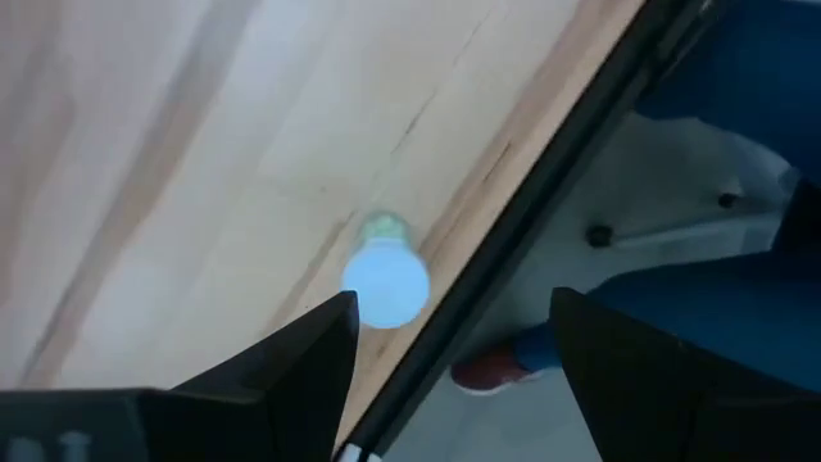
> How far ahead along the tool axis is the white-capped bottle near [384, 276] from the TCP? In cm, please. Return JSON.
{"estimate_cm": 1.6}
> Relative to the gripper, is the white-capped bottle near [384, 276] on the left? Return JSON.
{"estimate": true}
